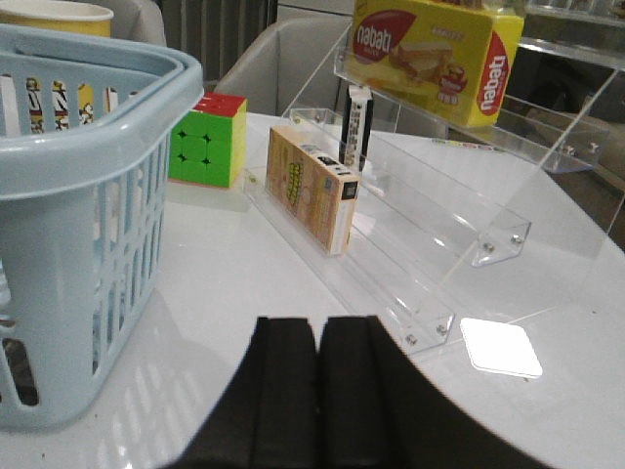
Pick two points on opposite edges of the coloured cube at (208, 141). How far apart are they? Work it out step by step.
True span: about 11.7 cm
Edges: (204, 184), (213, 93)
Span in the image = sqrt((213 - 204)^2 + (184 - 93)^2) = 91 px
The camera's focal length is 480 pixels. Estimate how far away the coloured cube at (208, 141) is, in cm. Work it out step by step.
Distance from the camera = focal length * true span / span in the image = 480 * 11.7 / 91 = 61.7 cm
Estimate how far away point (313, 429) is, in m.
0.08
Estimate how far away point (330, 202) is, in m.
0.46
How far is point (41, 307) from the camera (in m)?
0.23
